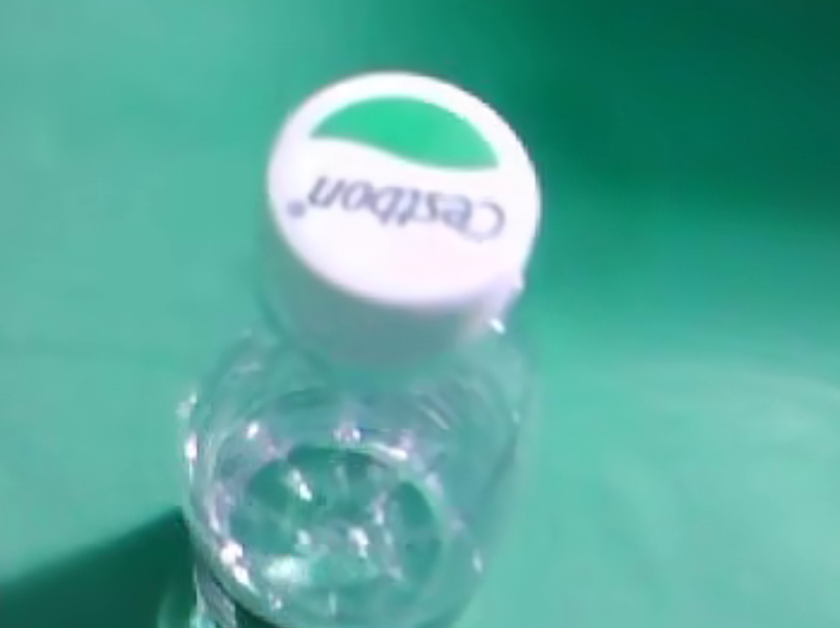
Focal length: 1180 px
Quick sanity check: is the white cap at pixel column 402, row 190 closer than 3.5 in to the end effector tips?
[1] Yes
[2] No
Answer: [1]
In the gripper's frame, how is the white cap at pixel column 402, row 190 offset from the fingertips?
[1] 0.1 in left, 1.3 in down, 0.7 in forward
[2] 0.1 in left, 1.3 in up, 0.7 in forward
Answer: [2]
